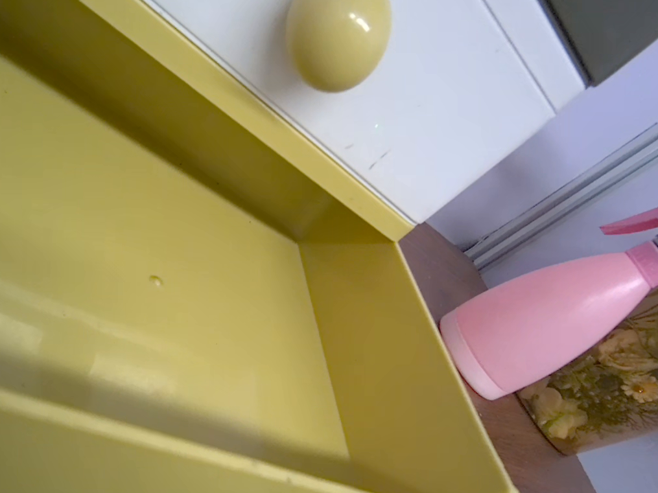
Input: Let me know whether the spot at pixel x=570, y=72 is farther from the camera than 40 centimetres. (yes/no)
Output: No.
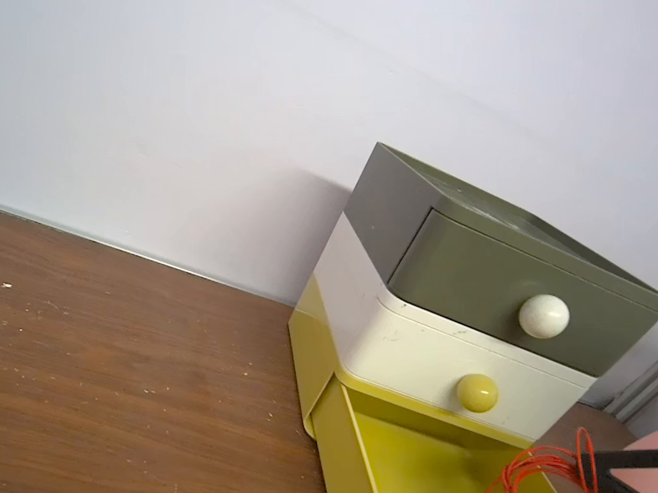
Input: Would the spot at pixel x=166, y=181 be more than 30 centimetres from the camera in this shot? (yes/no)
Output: Yes.
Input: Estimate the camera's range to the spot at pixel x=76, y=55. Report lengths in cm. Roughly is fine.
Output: Roughly 46 centimetres.
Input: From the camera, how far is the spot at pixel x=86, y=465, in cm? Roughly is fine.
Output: Roughly 24 centimetres.
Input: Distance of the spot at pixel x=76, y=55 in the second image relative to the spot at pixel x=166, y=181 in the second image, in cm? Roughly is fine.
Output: Roughly 15 centimetres.
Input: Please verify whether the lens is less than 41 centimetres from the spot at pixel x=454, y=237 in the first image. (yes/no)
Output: No.
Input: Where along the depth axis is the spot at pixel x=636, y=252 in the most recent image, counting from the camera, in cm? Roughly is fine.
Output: Roughly 74 centimetres.
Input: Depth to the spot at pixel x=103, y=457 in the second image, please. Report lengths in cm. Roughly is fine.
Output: Roughly 25 centimetres.
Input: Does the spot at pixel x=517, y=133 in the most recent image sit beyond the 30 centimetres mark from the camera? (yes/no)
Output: Yes.
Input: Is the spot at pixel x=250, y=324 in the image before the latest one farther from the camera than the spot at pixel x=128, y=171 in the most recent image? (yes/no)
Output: No.
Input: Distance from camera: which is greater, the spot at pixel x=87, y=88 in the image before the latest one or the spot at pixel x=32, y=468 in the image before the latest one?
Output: The spot at pixel x=87, y=88 in the image before the latest one.
